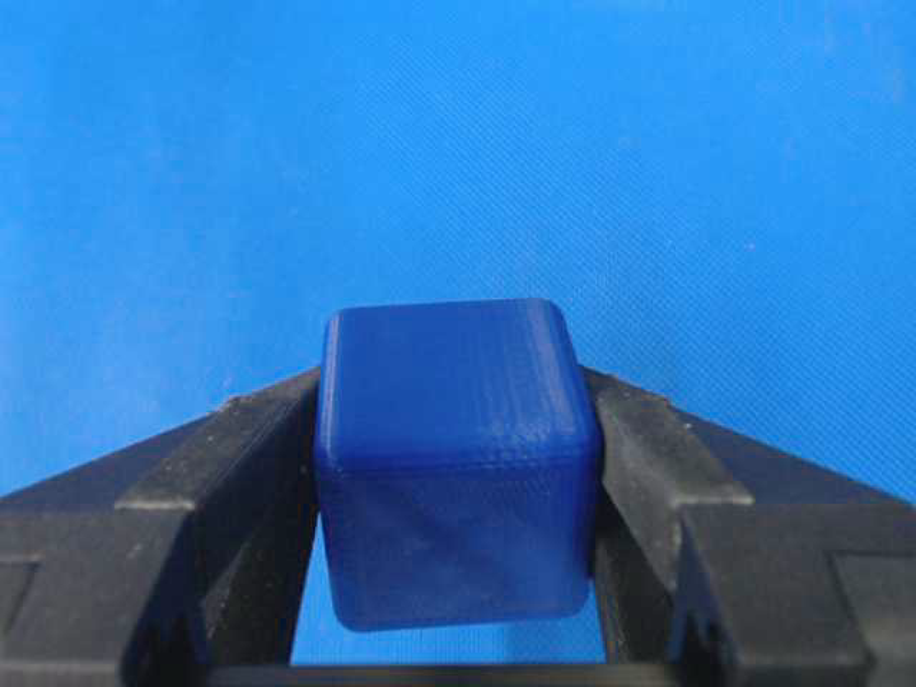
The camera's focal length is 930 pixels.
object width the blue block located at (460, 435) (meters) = 0.034
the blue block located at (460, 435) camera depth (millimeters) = 111
